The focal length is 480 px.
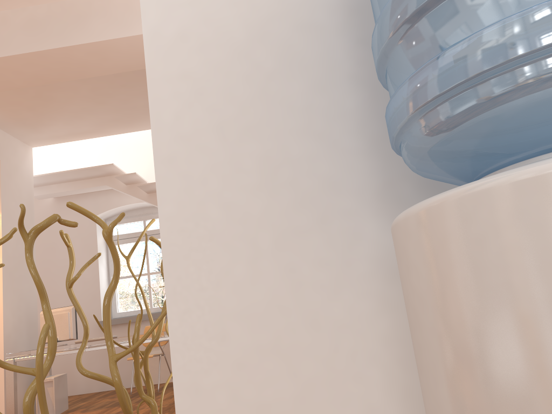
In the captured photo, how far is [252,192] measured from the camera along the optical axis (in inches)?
32.1

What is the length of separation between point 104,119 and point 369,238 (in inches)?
226

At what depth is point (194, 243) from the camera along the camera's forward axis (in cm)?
80

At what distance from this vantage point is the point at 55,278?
735cm

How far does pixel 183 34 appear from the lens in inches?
34.8

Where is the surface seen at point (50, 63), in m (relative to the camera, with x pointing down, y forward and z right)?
(-1.16, 3.87, -1.83)

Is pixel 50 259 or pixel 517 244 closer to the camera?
pixel 517 244

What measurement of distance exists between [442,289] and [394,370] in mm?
354

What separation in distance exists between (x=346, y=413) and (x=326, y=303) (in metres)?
0.17

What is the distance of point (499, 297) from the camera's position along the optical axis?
0.39m

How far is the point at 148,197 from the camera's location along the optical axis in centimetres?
682

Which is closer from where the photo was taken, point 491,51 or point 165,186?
point 491,51

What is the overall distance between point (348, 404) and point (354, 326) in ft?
0.38

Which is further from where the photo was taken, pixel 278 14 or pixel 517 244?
pixel 278 14

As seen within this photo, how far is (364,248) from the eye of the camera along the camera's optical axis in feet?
2.57

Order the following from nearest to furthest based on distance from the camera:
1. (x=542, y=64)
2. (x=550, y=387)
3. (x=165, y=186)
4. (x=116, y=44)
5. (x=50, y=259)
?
(x=550, y=387), (x=542, y=64), (x=165, y=186), (x=116, y=44), (x=50, y=259)

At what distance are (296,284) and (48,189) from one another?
23.0 ft

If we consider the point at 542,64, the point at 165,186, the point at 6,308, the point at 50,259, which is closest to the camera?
the point at 542,64

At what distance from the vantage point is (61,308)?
213 inches

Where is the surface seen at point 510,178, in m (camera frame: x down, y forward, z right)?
(-0.02, 0.38, 0.19)

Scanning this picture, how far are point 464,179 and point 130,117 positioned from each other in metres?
5.91

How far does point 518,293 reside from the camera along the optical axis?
1.23ft

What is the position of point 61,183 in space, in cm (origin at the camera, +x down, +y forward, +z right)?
(-34, 694, -312)
